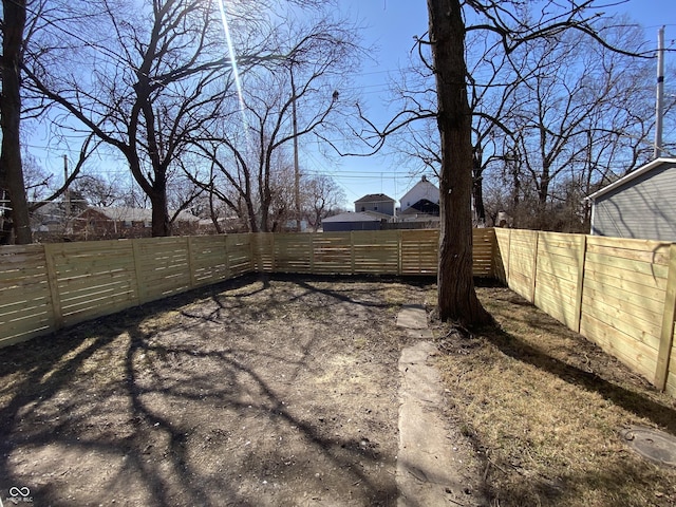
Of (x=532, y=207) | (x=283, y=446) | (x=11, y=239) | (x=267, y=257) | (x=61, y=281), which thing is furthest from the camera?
(x=532, y=207)

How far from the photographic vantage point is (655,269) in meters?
2.71

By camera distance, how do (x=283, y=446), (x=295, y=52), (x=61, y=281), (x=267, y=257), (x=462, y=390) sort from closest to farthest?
(x=283, y=446)
(x=462, y=390)
(x=61, y=281)
(x=295, y=52)
(x=267, y=257)

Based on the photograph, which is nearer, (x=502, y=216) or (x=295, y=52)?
(x=295, y=52)

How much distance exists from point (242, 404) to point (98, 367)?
2.13 metres

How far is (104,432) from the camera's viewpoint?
7.85 feet

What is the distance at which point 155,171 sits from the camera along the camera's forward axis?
28.9ft

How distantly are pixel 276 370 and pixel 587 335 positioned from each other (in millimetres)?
3902

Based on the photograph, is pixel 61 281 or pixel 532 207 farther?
pixel 532 207

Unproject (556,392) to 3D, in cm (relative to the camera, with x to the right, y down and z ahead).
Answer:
(197, 125, 275)

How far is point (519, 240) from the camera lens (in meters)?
6.41

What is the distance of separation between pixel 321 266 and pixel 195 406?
7243mm

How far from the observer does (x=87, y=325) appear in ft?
16.5

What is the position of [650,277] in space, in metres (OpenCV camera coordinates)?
(2.83, 0.22, 2.76)

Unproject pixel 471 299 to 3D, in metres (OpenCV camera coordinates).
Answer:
(1.98, 0.68, 4.50)

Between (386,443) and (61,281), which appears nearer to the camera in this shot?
(386,443)

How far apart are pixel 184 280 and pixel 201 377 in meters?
5.00

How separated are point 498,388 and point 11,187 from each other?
8239 mm

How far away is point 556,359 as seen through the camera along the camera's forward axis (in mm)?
3402

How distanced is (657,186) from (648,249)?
915 centimetres

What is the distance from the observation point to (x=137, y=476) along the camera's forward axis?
192 cm

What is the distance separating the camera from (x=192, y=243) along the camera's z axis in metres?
7.91

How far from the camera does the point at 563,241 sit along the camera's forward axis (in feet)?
14.5
